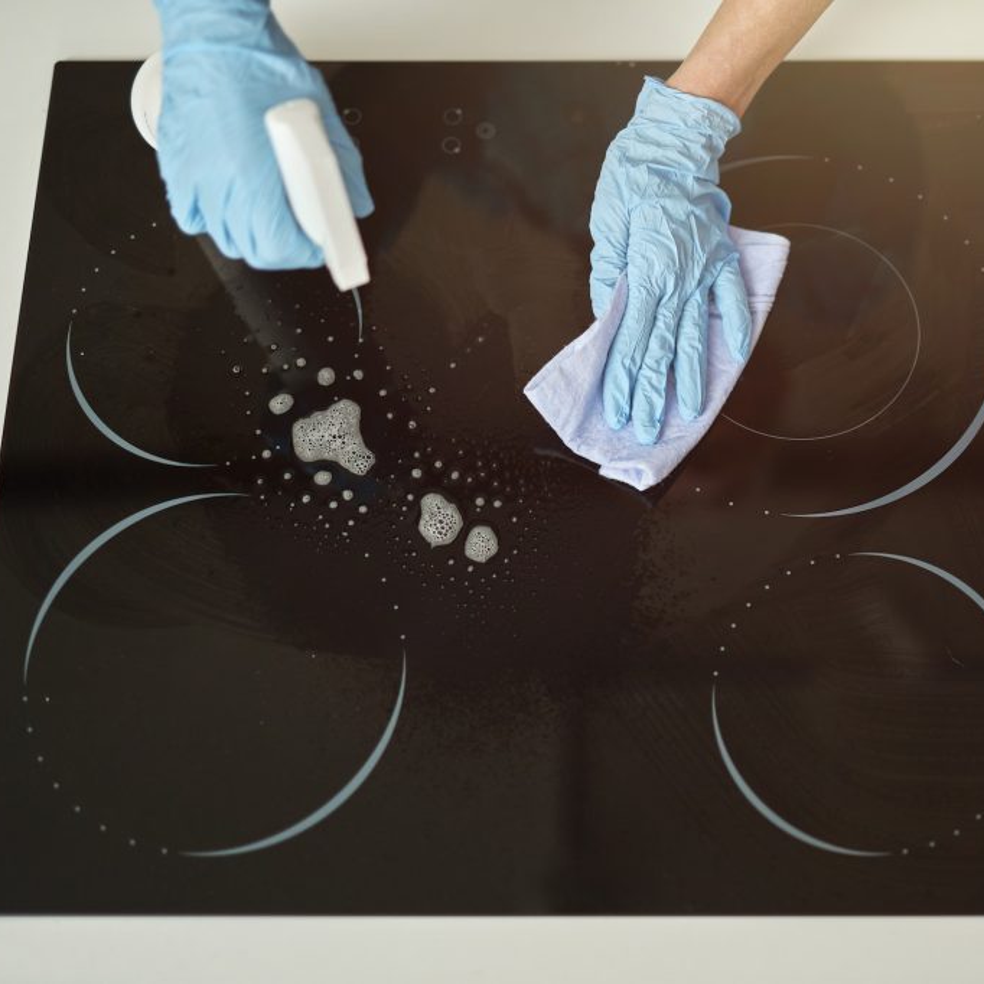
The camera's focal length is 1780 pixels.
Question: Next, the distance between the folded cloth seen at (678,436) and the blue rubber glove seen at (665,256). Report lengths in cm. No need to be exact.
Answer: 10

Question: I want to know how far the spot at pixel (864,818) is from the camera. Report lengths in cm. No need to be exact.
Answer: 94

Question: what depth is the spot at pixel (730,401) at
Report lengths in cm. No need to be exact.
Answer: 103

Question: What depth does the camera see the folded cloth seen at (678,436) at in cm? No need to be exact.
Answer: 101

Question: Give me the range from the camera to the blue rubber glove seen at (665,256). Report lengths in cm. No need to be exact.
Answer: 101

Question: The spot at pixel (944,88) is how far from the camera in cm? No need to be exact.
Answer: 111

